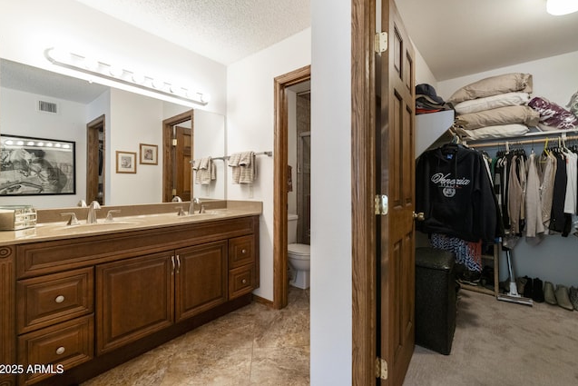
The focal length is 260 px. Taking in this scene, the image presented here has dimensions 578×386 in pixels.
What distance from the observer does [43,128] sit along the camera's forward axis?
1.82 metres

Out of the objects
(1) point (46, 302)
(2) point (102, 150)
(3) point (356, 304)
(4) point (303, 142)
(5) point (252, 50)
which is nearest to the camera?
(3) point (356, 304)

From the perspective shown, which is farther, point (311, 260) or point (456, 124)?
point (456, 124)

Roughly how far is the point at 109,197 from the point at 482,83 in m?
3.82

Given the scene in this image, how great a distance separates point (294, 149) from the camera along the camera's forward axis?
3.70m

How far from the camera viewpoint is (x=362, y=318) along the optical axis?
1.02 metres

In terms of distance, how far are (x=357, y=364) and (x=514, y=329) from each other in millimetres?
1871

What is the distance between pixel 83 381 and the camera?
4.98 ft

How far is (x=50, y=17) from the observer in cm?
177

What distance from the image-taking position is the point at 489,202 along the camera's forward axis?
2151mm

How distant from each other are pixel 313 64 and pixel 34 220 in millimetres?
1910

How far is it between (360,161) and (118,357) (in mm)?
1926

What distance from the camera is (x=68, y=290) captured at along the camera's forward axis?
1.40 meters

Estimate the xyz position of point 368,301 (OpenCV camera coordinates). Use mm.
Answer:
(316, 427, 1024)

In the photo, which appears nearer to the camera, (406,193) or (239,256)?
(406,193)

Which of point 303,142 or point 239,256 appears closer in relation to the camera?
point 239,256

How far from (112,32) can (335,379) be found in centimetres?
277

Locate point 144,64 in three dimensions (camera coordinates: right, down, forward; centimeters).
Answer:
(-126, -112, 225)

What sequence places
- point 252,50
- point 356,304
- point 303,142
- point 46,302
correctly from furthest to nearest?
1. point 303,142
2. point 252,50
3. point 46,302
4. point 356,304

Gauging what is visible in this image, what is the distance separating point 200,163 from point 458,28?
104 inches

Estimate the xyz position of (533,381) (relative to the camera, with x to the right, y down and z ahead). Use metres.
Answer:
(1.43, 1.09, 1.51)

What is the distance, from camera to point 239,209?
110 inches

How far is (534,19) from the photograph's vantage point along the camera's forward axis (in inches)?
81.1
